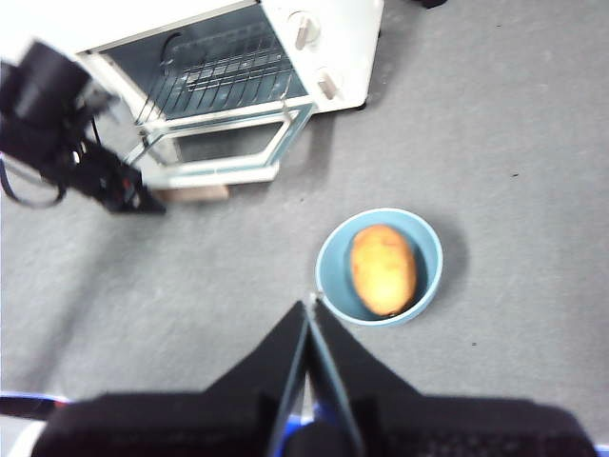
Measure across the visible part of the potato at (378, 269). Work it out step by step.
Physical size ≈ 6.1 cm
Edges: (350, 269), (416, 269)
Apparent size = 416 - 350 = 66 px
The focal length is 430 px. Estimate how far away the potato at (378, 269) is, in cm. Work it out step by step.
Depth = focal length * physical size / apparent size = 430 * 6.1 / 66 = 39.7 cm
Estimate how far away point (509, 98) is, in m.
0.51
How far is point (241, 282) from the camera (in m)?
0.53
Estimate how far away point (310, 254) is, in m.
0.51
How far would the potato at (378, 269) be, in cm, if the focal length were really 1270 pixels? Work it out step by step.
Depth = focal length * physical size / apparent size = 1270 * 6.1 / 66 = 117.4 cm
